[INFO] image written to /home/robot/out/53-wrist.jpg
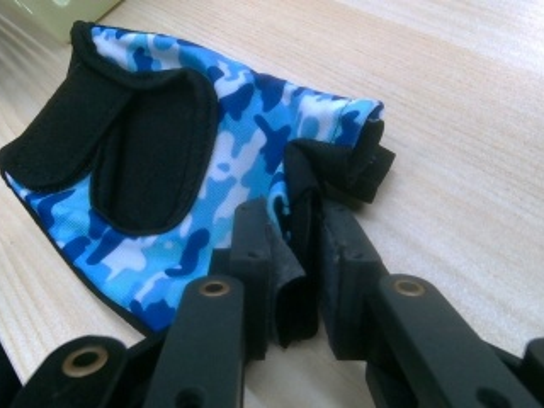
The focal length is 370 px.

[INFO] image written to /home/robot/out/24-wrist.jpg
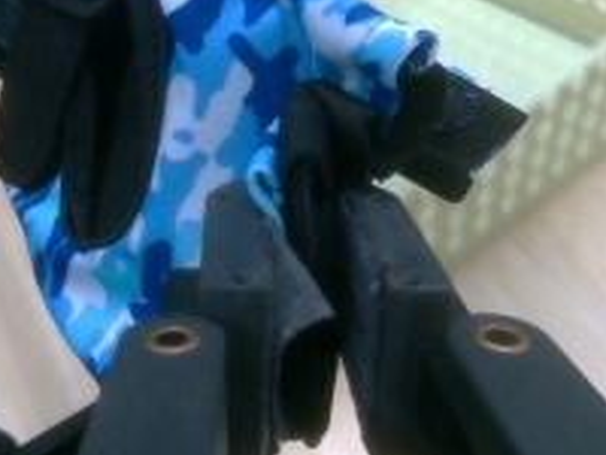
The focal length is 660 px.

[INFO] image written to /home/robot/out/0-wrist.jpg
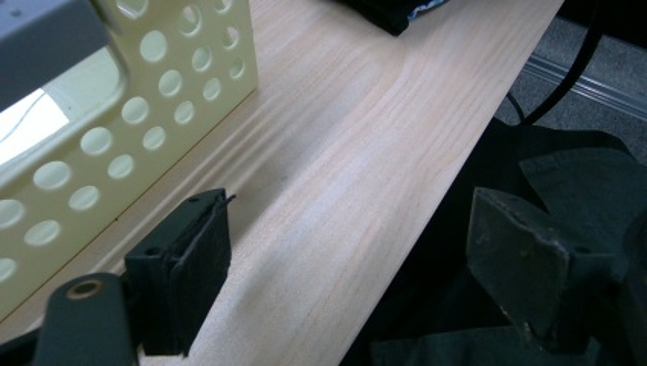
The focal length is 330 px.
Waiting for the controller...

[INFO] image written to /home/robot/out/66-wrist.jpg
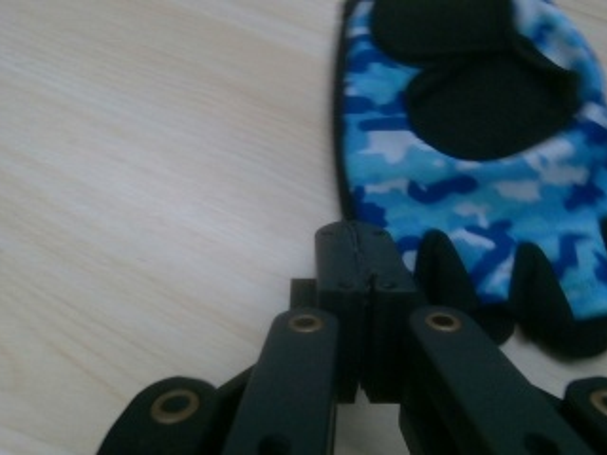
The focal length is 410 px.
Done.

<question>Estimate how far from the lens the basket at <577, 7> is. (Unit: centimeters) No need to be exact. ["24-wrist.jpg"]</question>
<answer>37</answer>
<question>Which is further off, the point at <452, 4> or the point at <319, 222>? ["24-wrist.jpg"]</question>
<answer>point at <452, 4></answer>
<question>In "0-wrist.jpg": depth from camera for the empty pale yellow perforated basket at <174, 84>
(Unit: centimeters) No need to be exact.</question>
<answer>12</answer>
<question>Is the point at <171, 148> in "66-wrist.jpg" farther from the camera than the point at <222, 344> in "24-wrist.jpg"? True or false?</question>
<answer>true</answer>
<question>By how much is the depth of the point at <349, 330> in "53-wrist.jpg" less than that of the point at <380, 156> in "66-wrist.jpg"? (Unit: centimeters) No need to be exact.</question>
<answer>6</answer>
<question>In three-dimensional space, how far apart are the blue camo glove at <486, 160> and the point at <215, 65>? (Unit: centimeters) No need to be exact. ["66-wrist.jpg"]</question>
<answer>10</answer>
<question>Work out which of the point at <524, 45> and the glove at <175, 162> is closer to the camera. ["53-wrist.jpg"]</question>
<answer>glove at <175, 162></answer>
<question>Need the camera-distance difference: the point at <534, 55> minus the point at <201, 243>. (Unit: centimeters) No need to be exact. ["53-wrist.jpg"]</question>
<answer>4</answer>
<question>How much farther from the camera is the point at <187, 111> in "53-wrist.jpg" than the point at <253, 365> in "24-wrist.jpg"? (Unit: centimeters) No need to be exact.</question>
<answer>3</answer>
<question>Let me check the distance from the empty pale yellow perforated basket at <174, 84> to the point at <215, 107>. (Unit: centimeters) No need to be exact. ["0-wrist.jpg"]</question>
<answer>3</answer>
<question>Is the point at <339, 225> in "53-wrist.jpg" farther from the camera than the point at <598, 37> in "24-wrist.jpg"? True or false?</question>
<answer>false</answer>
